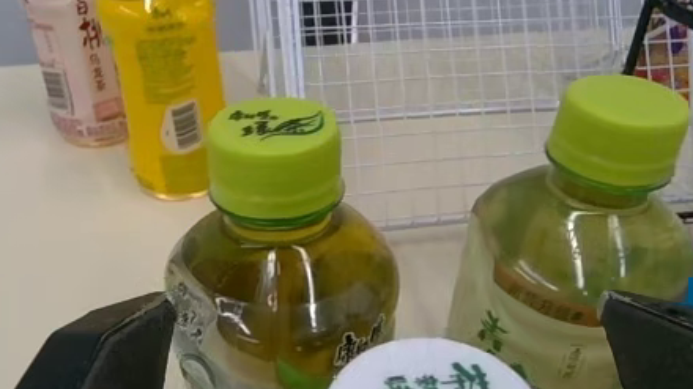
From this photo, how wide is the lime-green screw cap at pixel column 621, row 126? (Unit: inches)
1.1 in
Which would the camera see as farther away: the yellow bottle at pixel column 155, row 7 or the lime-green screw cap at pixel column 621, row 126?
the yellow bottle
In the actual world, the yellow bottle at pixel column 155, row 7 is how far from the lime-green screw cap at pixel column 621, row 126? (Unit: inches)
10.0 in
